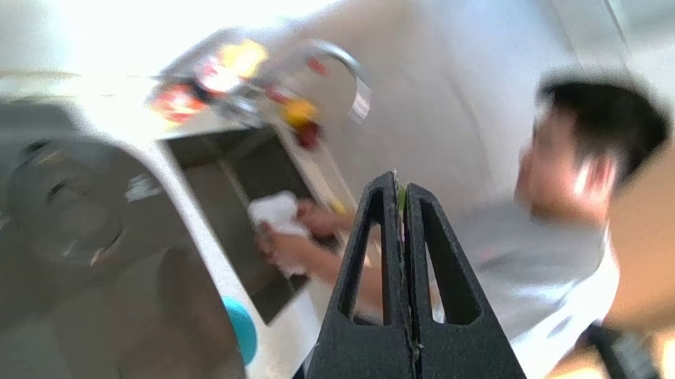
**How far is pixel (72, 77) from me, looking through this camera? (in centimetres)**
It's about 67.4 centimetres away.

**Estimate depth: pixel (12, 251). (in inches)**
Estimated at 12.5 inches.

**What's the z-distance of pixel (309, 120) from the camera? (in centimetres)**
134.0 centimetres from the camera.

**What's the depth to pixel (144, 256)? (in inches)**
Maybe 16.4 inches.

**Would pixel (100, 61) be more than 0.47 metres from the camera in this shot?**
Yes.

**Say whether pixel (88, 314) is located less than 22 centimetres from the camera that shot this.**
No.

